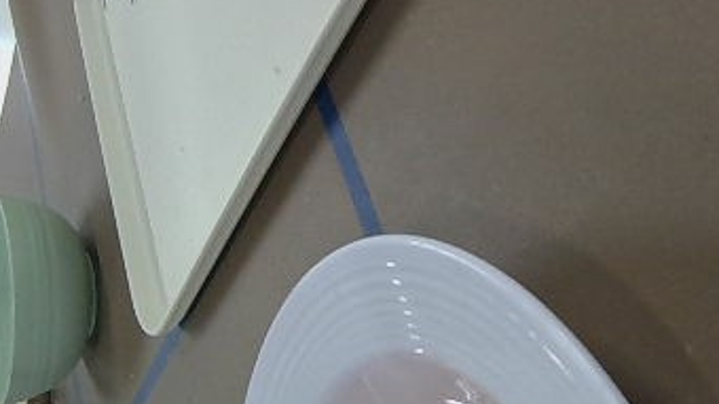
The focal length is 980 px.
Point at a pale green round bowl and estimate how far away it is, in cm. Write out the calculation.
Pixel: (34, 267)
Opposite edges: (35, 204), (35, 394)
Span in the image = 394 − 204 = 190 px
Physical span ≈ 11.5 cm
Distance = focal length × physical span ÷ span in the image = 980 × 11.5 ÷ 190 = 59.3 cm
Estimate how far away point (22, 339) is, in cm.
56.6
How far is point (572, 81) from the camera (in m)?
0.234
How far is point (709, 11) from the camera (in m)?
0.198
